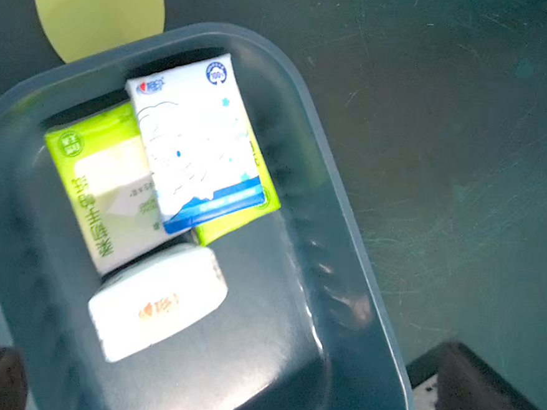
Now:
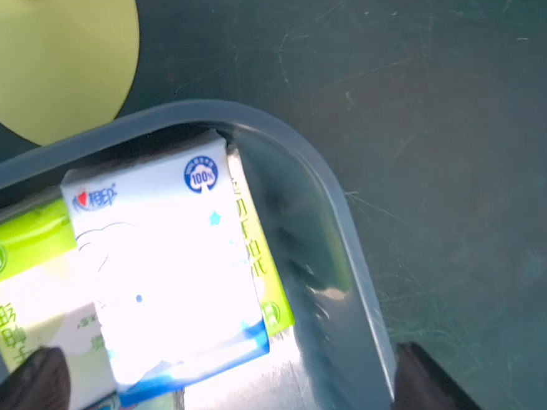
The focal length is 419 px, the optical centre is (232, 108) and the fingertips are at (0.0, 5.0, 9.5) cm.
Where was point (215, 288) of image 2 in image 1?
[227, 150]
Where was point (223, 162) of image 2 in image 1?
[229, 68]
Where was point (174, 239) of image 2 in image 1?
[200, 115]
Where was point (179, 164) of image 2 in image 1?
[202, 66]
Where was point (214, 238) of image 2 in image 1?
[225, 115]
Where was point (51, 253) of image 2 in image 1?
[113, 142]
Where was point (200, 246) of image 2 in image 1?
[217, 119]
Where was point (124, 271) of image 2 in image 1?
[169, 135]
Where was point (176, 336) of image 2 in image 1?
[203, 179]
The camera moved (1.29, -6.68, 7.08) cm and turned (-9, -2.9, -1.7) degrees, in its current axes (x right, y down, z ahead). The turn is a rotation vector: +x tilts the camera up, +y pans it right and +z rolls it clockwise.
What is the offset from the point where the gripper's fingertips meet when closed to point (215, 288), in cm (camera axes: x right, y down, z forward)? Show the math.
Same point in image 1: (227, 150)
Lens distortion: small
With the camera's turn undone = (227, 150) rotated by (9, 2.9, 1.7) degrees = (248, 84)
Parallax in y = 84 - 288 = -204 px
Pixels from centre = 84 - 108 = -24 px
Depth = (focal length * move down - pixels from centre * move ahead) / parallax = (419 * (-6.68) - (-24) * 7.08) / (-204) = (-2798.92 - (-169.92)) / (-204) = -2629 / (-204) = 12.9 cm
Right of the camera ≈ -0.5 cm
Down from the camera ≈ 5.2 cm
Offset = (right, down, depth) - fingertips = (-0.5, 5.2, 12.9) - (0.0, 5.0, 9.5) = (-0.5, 0.2, 3.4) cm
Would the fingertips close on that exact spot? no
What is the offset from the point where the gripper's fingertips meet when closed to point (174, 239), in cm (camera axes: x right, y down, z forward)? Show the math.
Same point in image 1: (200, 115)
Lens distortion: small
With the camera's turn undone = (200, 115) rotated by (9, 2.9, 1.7) degrees = (222, 48)
Parallax in y = 48 - 239 = -191 px
Pixels from centre = 48 - 108 = -60 px
Depth = (focal length * move down - pixels from centre * move ahead) / parallax = (419 * (-6.68) - (-60) * 7.08) / (-191) = (-2798.92 - (-424.8)) / (-191) = -2374.12 / (-191) = 12.4 cm
Right of the camera ≈ -1.7 cm
Down from the camera ≈ 3.6 cm
Offset = (right, down, depth) - fingertips = (-1.7, 3.6, 12.4) - (0.0, 5.0, 9.5) = (-1.7, -1.4, 2.9) cm
Would the fingertips close on that exact spot? no
